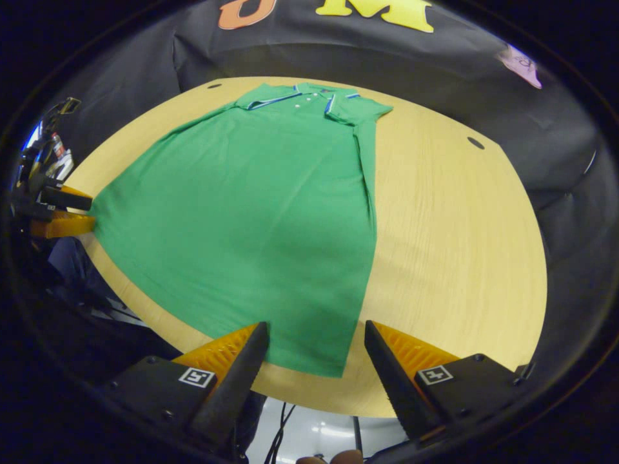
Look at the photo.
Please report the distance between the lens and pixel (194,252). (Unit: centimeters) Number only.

16.8

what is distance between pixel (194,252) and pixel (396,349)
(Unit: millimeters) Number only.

181

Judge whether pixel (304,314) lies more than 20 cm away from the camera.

no

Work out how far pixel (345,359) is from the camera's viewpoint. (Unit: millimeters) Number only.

126

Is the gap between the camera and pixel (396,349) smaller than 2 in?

no

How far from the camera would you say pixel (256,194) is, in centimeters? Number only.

20.7

